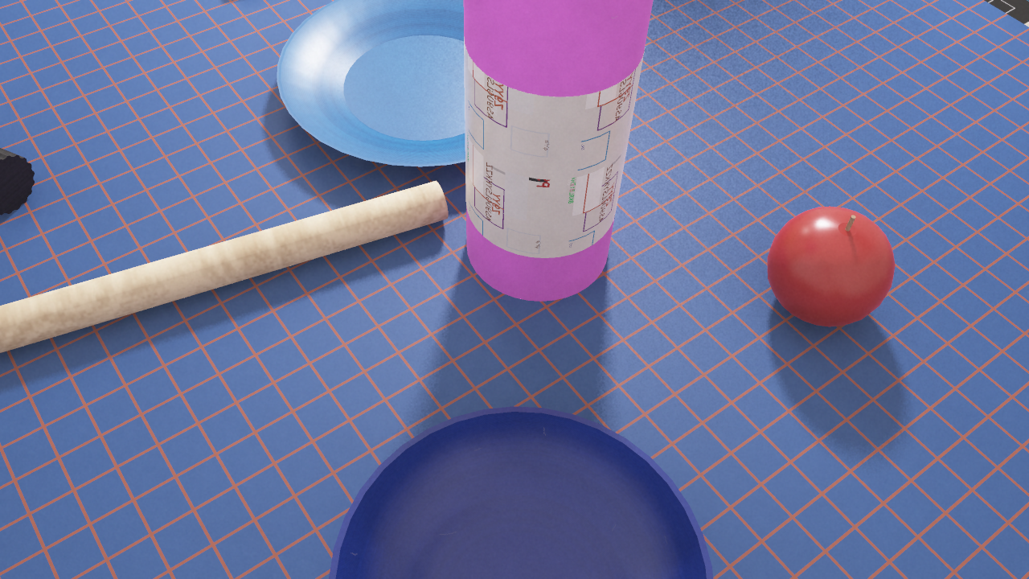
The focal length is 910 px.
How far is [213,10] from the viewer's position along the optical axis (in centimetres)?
70.1

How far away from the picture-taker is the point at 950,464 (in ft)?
1.581

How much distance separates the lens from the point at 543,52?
1.306 feet

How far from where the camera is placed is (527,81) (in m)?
0.412

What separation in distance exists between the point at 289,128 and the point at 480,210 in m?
0.193

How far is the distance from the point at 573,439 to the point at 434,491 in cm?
7.2

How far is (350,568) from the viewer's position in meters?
0.404

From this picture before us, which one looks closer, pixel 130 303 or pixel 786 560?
pixel 786 560

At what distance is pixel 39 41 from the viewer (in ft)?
2.201

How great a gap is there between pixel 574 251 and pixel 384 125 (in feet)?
0.623

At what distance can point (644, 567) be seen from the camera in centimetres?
42.8

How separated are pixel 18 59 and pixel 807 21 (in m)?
0.593

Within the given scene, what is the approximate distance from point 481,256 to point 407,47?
0.729 ft

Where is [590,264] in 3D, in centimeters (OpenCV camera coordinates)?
(4.4, -1.5, 52.9)

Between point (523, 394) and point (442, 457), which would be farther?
point (523, 394)

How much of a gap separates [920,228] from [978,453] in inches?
6.33

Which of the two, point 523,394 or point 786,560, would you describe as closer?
point 786,560

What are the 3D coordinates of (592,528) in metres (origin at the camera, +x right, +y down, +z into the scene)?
(0.038, 0.117, 0.445)

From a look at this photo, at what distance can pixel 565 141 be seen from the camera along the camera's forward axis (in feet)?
1.439

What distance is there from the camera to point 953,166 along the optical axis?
24.48 inches

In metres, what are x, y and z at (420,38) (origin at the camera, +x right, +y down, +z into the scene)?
(-0.070, -0.188, 0.682)
